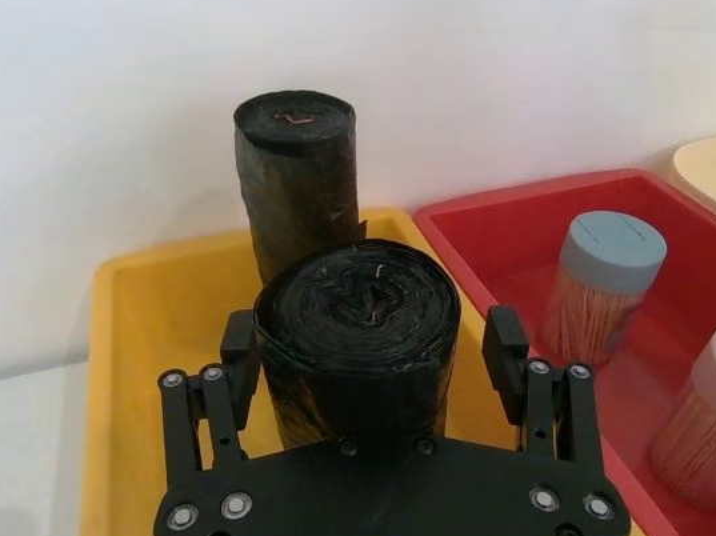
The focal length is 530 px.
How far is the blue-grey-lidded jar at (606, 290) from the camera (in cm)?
28.3
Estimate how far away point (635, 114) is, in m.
0.36
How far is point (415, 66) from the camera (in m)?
0.28
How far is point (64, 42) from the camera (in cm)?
21.1
